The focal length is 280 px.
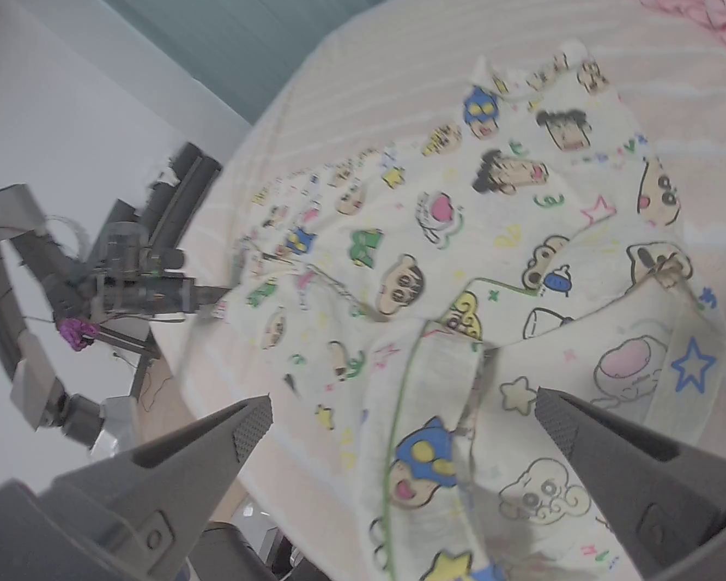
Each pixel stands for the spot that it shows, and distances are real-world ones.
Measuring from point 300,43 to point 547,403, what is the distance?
192.7cm

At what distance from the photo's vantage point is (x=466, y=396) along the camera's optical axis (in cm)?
15.1

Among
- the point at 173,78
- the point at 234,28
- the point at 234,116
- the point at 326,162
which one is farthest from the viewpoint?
the point at 234,116

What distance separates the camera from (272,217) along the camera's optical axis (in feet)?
1.440

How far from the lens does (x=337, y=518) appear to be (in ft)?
0.624

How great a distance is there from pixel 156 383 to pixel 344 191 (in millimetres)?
2180

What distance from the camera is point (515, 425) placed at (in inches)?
5.56

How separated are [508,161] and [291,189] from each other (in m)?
0.341

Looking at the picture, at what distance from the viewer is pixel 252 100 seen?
1.820m

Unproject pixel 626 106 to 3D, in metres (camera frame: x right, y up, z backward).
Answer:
(0.206, 0.141, -0.135)

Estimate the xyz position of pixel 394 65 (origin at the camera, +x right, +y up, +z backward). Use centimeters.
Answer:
(5.1, 42.6, -43.5)

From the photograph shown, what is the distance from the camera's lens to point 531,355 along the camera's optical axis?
0.492 ft

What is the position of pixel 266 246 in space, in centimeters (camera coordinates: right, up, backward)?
(-14.2, 6.1, -40.2)

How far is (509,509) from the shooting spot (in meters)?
0.125

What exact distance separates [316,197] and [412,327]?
0.268 metres

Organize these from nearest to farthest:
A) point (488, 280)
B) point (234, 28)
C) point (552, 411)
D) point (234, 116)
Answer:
point (552, 411) → point (488, 280) → point (234, 28) → point (234, 116)

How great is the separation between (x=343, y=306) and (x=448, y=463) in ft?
0.484

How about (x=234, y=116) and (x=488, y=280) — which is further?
(x=234, y=116)

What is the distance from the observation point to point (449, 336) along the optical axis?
0.167 m

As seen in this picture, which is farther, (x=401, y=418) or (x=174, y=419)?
(x=174, y=419)

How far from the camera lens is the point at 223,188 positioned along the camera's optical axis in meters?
0.771

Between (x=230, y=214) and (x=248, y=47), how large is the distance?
62.68 inches

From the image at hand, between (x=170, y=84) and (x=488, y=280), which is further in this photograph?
(x=170, y=84)
